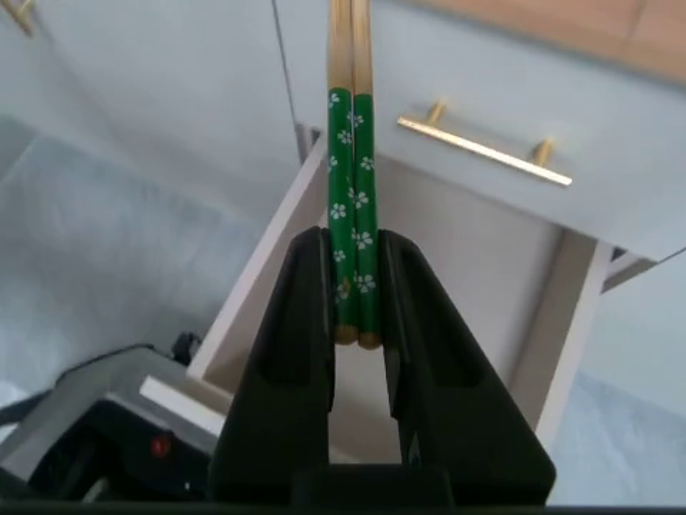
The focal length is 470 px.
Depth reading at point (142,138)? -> Estimated at 82.4 cm.
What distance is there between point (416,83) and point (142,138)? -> Around 61.3 cm, point to point.
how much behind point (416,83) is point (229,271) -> Estimated 63.8 cm.
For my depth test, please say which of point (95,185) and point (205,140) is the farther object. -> Point (95,185) is further away.
